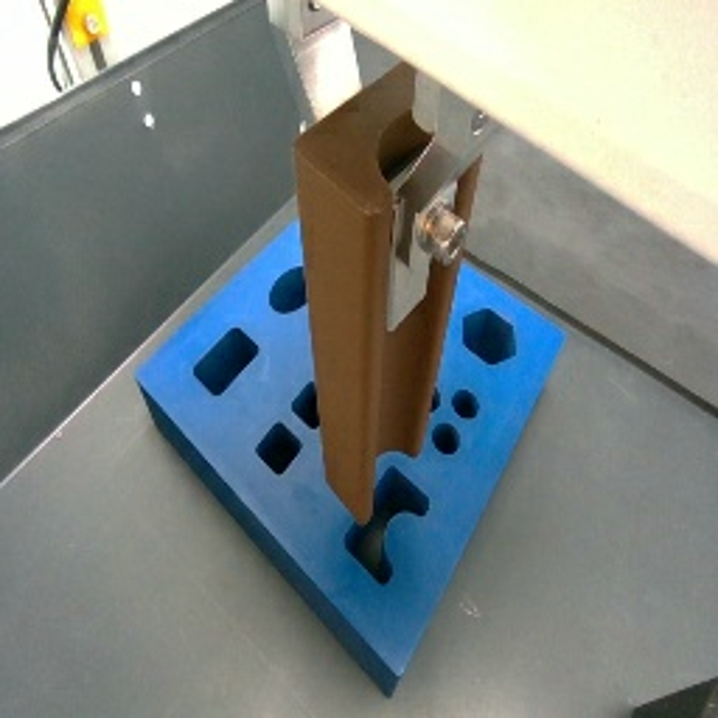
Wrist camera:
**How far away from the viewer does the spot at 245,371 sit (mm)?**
310

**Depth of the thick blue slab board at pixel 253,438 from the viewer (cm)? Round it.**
28

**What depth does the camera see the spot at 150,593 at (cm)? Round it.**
28

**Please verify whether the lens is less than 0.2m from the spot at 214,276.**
Nope

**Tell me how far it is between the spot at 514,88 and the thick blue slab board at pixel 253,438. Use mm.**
248

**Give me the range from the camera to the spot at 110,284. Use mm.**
350

